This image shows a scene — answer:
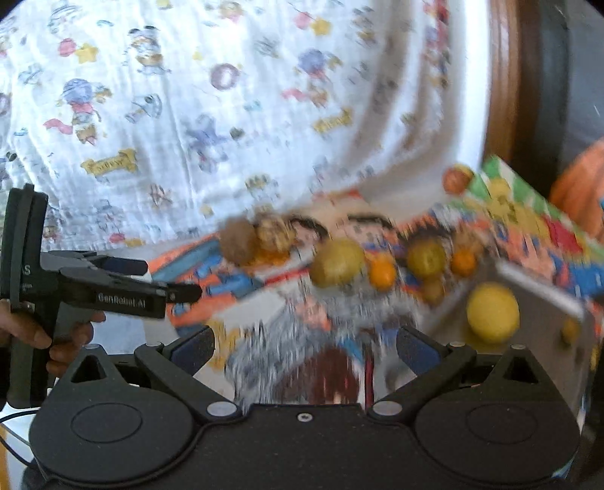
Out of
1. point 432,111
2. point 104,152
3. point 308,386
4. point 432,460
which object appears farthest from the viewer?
point 432,111

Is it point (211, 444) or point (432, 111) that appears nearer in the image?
point (211, 444)

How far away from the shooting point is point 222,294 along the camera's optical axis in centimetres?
32.4

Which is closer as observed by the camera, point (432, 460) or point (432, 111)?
point (432, 460)

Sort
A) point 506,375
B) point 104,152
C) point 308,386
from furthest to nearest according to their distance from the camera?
point 104,152 > point 308,386 > point 506,375

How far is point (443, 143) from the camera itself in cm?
57.7

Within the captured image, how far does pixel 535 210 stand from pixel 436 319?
0.476m

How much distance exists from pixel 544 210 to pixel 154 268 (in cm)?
78.3

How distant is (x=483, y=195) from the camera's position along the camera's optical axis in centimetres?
54.3

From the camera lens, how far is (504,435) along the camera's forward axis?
39 millimetres

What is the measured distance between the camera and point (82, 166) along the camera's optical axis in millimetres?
244

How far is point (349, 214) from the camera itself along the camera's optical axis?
1.582 ft

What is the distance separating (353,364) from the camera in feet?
0.779

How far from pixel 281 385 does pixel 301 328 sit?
0.235ft

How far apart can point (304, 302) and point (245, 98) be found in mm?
257

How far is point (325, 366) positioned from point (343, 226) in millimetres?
268

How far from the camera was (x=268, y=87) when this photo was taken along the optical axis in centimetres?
30.7

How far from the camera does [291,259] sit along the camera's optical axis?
0.383m

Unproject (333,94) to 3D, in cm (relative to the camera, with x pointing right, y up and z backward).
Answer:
(4.0, 23.6, -35.2)

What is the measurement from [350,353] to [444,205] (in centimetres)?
41.0

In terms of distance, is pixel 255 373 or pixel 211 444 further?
pixel 255 373

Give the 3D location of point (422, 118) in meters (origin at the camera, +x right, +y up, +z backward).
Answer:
(0.229, 0.275, -0.464)

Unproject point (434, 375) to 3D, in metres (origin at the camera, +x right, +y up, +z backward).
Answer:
(0.036, -0.032, -0.067)
